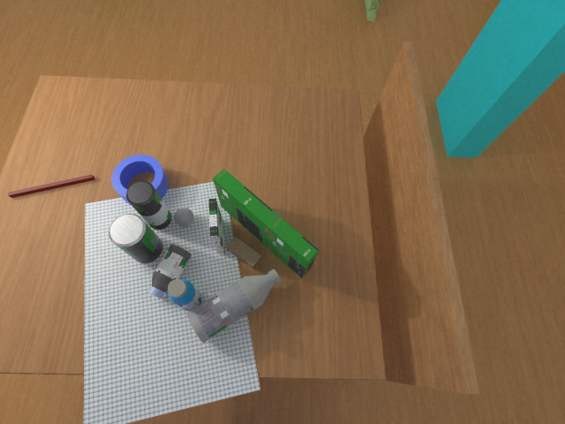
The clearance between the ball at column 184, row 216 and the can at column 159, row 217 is 1.0 centimeters.
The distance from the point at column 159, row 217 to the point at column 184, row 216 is 5.0 centimeters.
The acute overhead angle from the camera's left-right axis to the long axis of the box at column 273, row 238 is 42 deg.
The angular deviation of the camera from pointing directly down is 24 deg.
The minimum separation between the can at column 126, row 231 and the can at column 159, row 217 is 1.2 centimeters.
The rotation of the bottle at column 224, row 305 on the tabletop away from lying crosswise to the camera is 33 deg.
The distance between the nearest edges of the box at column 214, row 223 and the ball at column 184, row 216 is 4.6 centimeters.
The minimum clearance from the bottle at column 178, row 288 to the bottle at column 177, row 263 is 1.6 centimeters.
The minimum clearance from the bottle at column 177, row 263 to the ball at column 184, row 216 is 4.7 centimeters.
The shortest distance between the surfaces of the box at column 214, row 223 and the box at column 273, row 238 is 2.0 centimeters.
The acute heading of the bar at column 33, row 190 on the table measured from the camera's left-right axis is 16 deg.
